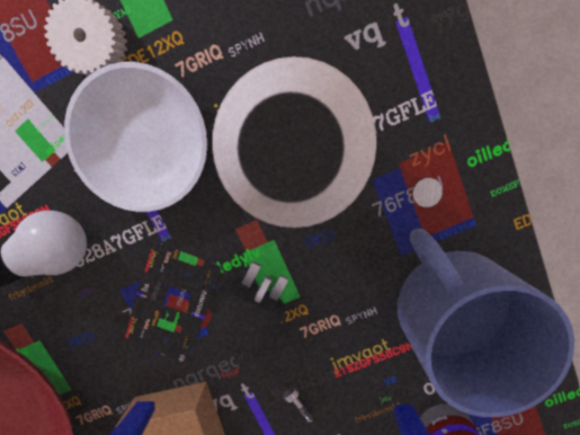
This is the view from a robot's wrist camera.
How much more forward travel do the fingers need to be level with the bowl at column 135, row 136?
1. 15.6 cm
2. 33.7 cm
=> 1. 15.6 cm
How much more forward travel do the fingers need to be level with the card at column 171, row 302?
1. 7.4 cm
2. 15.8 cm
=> 2. 15.8 cm
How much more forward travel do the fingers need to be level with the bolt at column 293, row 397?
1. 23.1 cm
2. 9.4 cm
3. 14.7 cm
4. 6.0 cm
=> 3. 14.7 cm
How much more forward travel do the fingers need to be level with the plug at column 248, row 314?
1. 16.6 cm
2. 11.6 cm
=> 2. 11.6 cm
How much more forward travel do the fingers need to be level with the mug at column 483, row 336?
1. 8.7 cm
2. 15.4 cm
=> 2. 15.4 cm
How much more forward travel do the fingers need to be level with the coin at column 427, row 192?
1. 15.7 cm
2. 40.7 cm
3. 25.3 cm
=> 1. 15.7 cm
